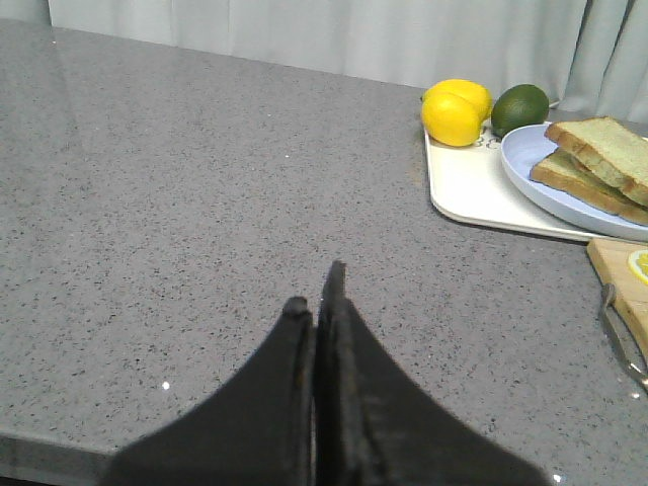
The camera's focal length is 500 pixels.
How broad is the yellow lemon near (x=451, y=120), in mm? 78
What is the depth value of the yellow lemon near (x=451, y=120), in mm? 604
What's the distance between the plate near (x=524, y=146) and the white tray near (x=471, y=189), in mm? 128
